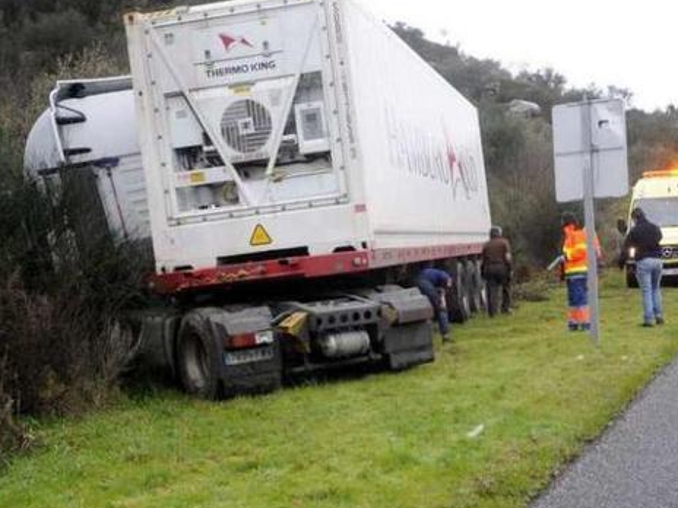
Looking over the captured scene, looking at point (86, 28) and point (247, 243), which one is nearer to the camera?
point (247, 243)

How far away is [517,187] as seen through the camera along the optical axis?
2970 centimetres

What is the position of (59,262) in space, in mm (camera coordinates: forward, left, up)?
(11060, 2715, -81)

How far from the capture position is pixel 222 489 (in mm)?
7088

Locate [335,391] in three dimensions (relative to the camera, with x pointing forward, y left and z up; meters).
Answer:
(11.05, 0.03, -1.38)

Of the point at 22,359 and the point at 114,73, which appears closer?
the point at 22,359

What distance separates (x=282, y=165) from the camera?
37.7ft

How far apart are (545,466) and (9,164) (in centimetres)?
716

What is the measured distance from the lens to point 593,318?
507 inches

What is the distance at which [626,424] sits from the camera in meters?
8.20

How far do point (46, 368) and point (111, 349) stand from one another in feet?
3.60

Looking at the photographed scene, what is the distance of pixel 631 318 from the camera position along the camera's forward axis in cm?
1675

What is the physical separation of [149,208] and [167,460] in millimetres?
4196

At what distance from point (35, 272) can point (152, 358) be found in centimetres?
160

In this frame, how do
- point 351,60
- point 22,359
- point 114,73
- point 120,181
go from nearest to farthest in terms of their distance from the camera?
point 22,359 → point 351,60 → point 120,181 → point 114,73

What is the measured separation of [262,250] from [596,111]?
13.9ft

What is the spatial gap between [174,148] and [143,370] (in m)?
2.45

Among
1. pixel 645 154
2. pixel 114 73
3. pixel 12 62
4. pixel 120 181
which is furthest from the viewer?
pixel 645 154

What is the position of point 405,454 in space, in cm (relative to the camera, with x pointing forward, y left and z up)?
(745, -45, -136)

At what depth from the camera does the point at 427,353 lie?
1236 cm

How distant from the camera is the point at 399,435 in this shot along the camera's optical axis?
8.24 m

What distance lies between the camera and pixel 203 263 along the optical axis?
11.7 metres

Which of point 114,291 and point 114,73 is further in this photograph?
point 114,73
